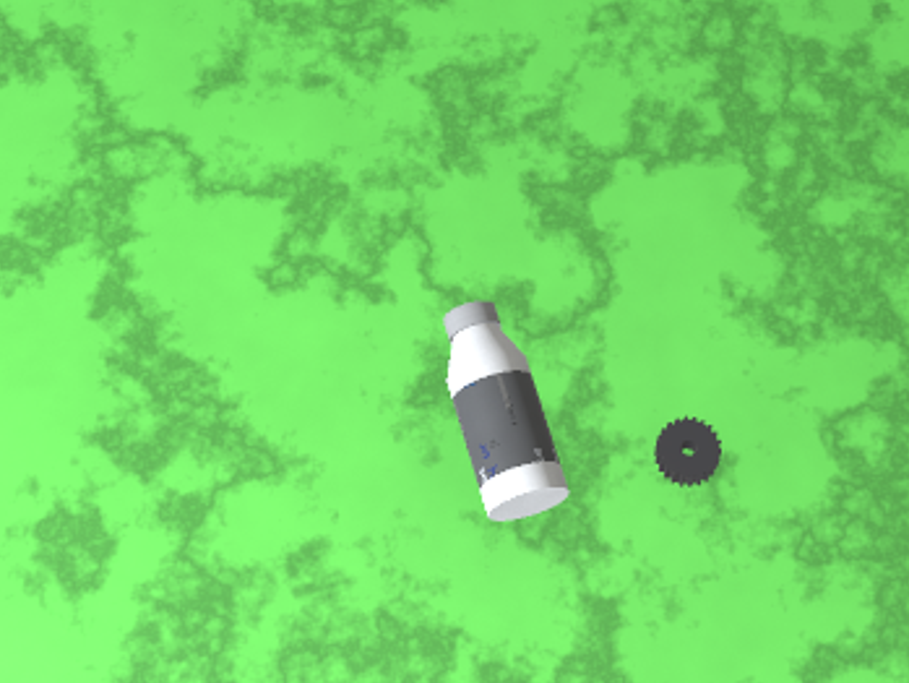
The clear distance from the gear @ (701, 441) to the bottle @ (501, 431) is 0.054 metres.
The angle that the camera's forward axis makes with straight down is 21°.
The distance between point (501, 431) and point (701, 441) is 0.114 metres.
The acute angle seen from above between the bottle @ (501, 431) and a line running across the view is 74°.
